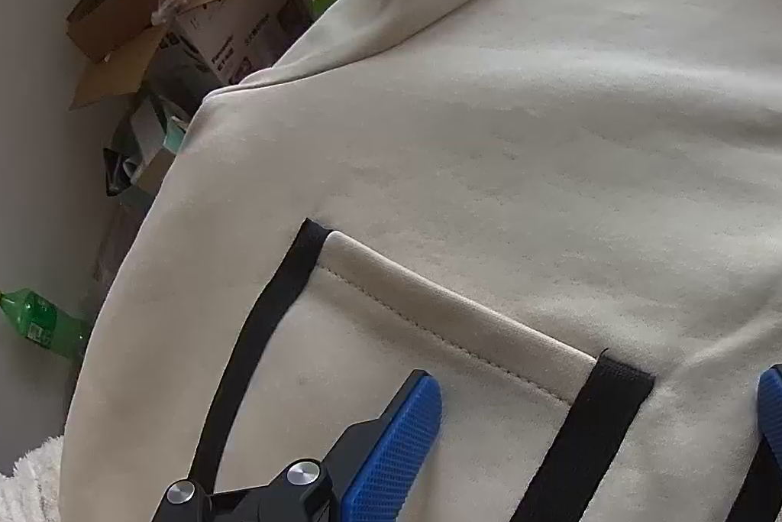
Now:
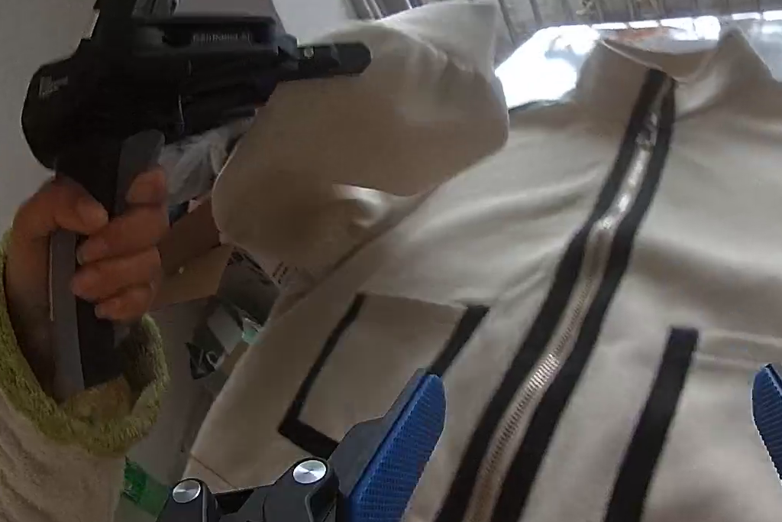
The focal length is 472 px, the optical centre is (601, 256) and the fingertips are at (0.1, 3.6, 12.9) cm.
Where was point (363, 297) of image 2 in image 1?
[326, 239]
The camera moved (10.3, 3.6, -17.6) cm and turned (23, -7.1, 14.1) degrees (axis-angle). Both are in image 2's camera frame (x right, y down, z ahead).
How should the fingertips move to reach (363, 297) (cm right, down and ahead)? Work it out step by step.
Same point in image 1: (326, 239)
Lens distortion: noticeable, but triangulation still works here
Without the rotation = (326, 239) rotated by (-23, 7.1, -14.1) degrees = (406, 495)
Disparity in y = 495 − 297 = 198 px
Pixels from centre = 495 − 256 = 239 px
Depth = (focal length × move down − pixels from centre × move ahead) ÷ disparity = (472 × 3.6 − 239 × (-17.6)) ÷ 198 = (1699.2 − (-4206.4)) ÷ 198 = 5905.6 ÷ 198 = 29.8 cm
Right of the camera ≈ -16.5 cm
Down from the camera ≈ 2.9 cm
Offset = (right, down, depth) − fingertips = (-16.5, 2.9, 29.8) − (0.1, 3.6, 12.9) = (-16.6, -0.7, 16.9) cm
Between the fingers? no
